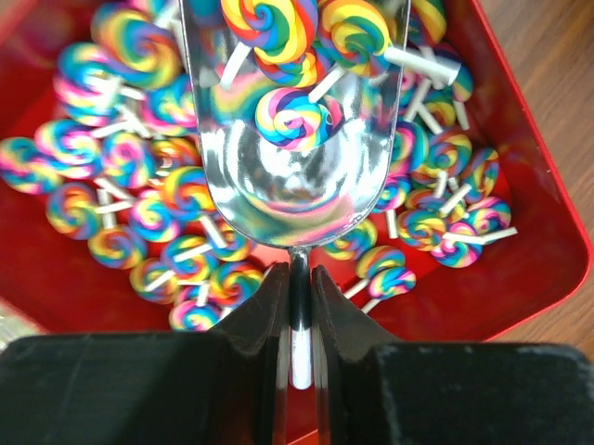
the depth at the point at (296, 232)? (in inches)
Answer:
5 in.
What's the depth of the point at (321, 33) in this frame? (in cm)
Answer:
10 cm.
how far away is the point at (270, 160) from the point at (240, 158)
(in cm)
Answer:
1 cm.
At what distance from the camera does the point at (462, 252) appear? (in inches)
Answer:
7 in.
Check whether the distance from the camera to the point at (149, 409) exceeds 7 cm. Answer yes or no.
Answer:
No.
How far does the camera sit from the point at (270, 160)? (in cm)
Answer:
11 cm.
